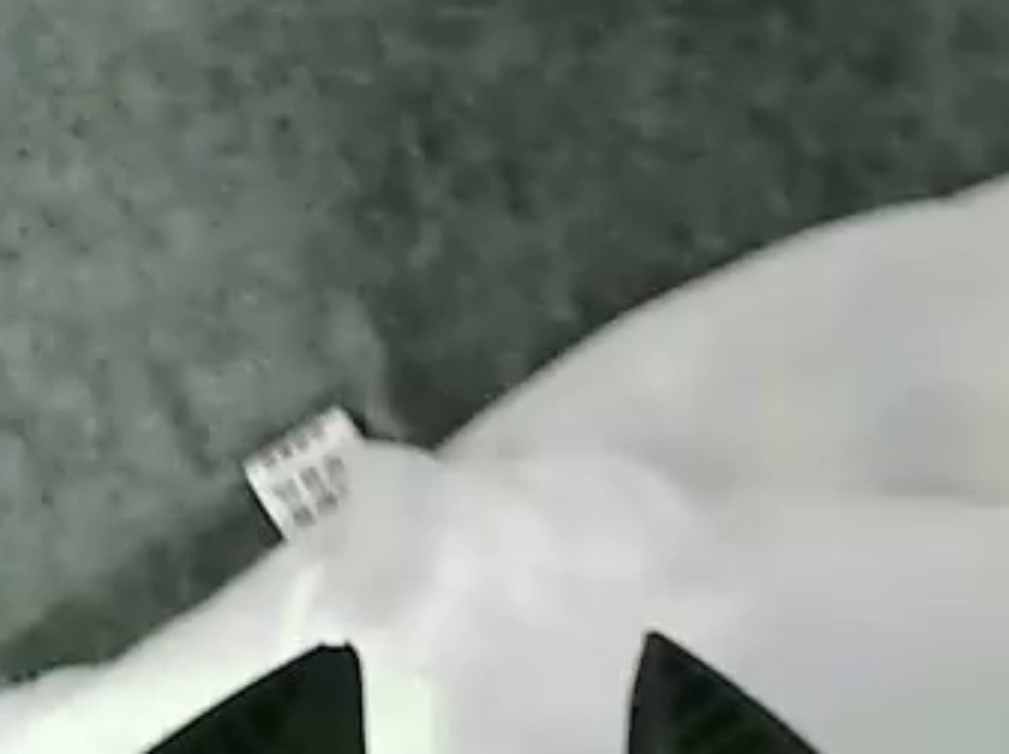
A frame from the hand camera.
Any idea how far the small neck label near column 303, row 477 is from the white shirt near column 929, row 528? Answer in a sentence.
It comes to 0.075 meters.

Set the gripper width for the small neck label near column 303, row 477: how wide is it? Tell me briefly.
0.014 meters

